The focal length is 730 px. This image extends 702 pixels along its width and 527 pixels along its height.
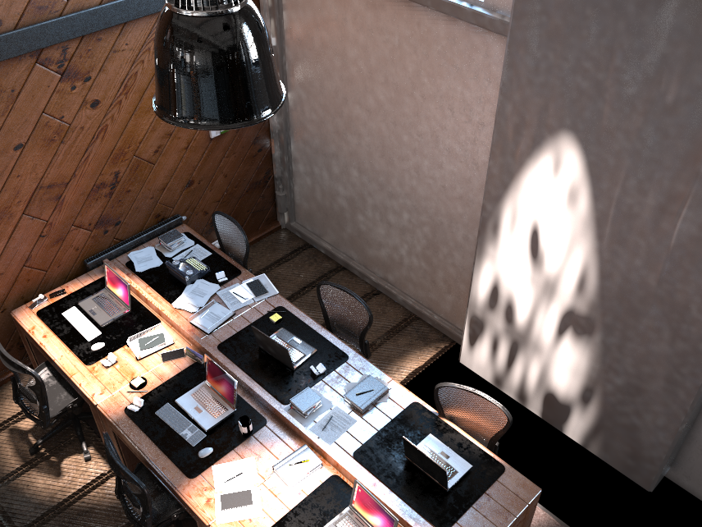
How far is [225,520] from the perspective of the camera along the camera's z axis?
15.3 ft

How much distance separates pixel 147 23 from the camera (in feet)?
19.4

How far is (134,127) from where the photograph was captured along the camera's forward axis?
6276 mm

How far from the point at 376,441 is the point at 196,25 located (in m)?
3.58

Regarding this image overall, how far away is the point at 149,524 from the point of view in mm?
4841

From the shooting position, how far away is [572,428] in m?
5.81

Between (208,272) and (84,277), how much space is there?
3.53 ft

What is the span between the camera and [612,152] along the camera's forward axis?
4.38 metres

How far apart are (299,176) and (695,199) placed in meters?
4.34

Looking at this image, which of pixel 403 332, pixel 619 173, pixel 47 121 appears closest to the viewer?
pixel 619 173

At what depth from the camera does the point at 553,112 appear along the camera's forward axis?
456 centimetres

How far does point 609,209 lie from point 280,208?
4.13 m

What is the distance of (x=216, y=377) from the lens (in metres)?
5.33

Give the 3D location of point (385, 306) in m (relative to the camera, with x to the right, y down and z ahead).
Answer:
(0.35, 0.43, 7.24)

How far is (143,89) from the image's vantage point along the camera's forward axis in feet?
20.2

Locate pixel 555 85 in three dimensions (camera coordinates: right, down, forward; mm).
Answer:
(1256, -1089, 4458)

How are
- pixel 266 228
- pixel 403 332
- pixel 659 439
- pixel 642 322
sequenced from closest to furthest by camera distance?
pixel 642 322 < pixel 659 439 < pixel 403 332 < pixel 266 228

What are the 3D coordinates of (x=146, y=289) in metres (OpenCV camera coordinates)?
(-1.77, 0.22, 6.33)

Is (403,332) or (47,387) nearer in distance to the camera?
(47,387)

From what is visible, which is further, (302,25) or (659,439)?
(302,25)

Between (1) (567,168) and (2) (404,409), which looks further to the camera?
(2) (404,409)

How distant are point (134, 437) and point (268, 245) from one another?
3204 millimetres

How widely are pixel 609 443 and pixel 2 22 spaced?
17.7ft
